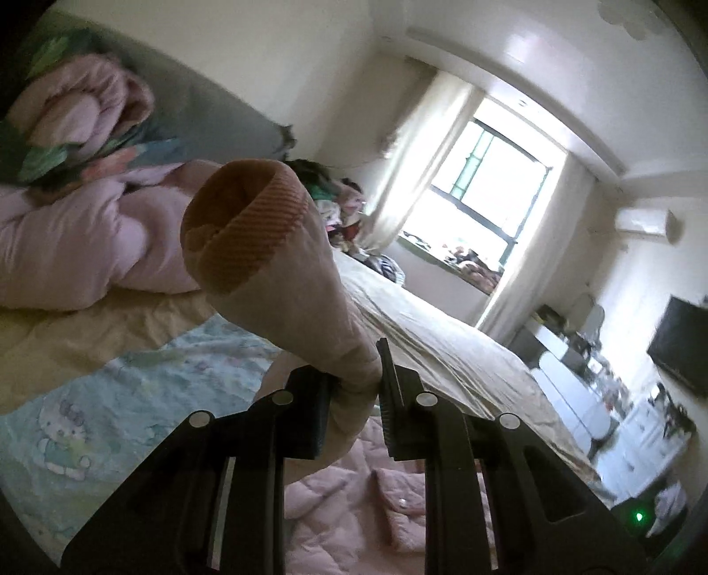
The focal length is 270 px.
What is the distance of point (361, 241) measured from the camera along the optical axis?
8.399 ft

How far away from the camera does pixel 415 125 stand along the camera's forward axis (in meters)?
2.363

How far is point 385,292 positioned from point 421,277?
1502 mm

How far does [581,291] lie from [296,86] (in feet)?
11.837

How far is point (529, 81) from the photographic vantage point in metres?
1.559

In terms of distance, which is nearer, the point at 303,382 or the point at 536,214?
the point at 303,382

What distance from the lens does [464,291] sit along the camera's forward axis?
2800mm

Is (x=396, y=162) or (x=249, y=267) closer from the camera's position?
(x=249, y=267)

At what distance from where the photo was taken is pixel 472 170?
3.129 m

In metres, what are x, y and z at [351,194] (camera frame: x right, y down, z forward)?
(-0.020, -0.701, 2.114)

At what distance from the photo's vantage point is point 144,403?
0.281 metres

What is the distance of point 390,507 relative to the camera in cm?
27.4

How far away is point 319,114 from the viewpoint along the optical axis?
7.563 feet

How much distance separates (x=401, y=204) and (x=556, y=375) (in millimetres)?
2145

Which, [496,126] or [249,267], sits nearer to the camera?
[249,267]

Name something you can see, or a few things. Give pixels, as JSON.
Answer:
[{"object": "light blue cartoon-print sheet", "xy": [89, 407]}]

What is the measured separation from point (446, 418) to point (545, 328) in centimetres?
293.2

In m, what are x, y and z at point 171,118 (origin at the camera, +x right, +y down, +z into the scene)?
(-0.746, -0.671, 0.778)
